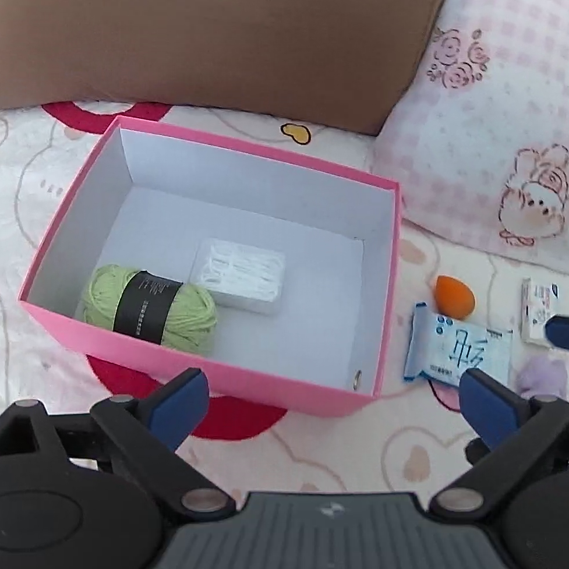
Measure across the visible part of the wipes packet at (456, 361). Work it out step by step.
Actual size: about 6.8 cm
Edges: (454, 386), (462, 321)
Size in the image = sqrt((462 - 454)^2 + (386 - 321)^2) = 65 px
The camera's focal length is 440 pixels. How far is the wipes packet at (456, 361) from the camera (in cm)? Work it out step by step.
Distance from the camera = focal length * actual size / size in the image = 440 * 6.8 / 65 = 46.0 cm
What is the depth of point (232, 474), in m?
0.34
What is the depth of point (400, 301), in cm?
46.7
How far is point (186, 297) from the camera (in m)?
0.35
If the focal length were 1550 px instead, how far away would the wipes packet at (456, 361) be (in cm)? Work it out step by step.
Distance from the camera = focal length * actual size / size in the image = 1550 * 6.8 / 65 = 162.2 cm
